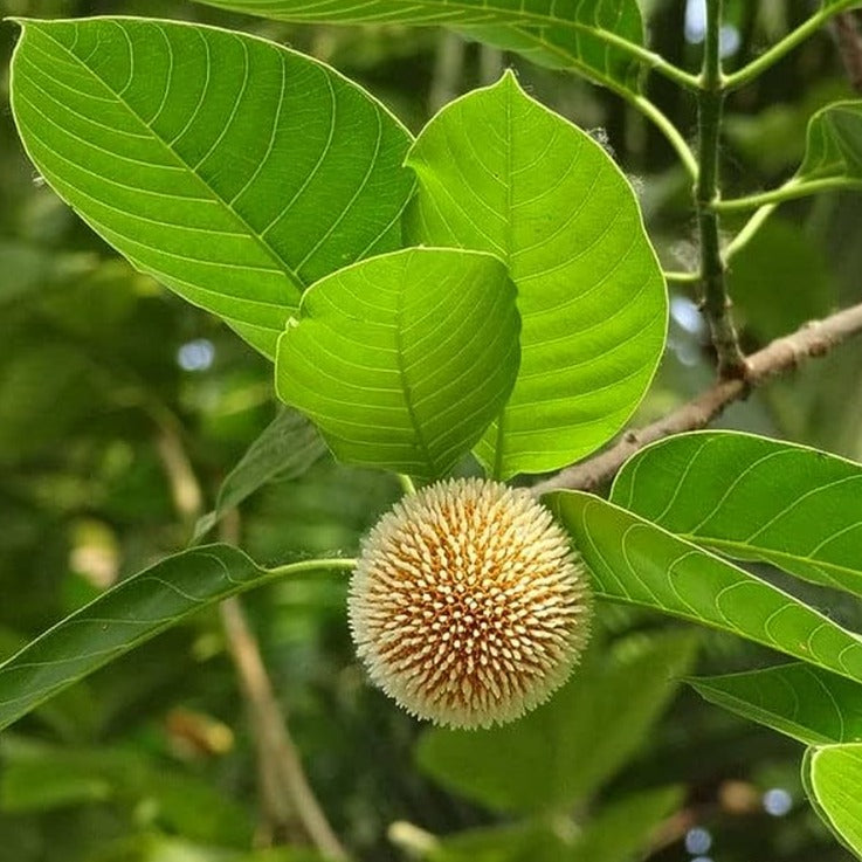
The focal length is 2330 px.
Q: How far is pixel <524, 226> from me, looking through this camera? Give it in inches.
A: 18.5 in
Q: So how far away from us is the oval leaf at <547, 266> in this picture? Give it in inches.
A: 18.6 in
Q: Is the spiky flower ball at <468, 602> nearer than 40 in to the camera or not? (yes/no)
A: yes
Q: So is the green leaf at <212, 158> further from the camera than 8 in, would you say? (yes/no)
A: yes
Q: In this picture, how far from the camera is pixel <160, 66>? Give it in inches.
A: 18.6 in
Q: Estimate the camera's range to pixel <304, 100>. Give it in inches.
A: 18.9 in
